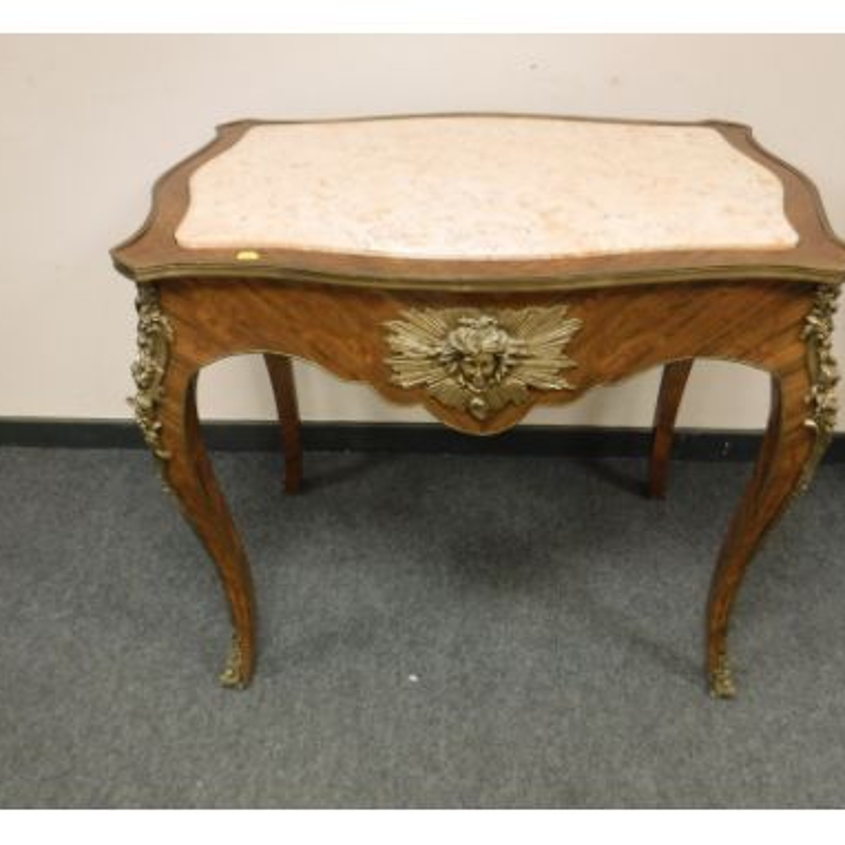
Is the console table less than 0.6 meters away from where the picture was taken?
no
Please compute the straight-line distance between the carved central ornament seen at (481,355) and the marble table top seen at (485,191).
0.24 meters
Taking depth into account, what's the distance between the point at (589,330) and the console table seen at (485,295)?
0.15 meters
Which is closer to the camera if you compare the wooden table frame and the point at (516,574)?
the wooden table frame
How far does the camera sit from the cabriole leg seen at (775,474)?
1.70 meters
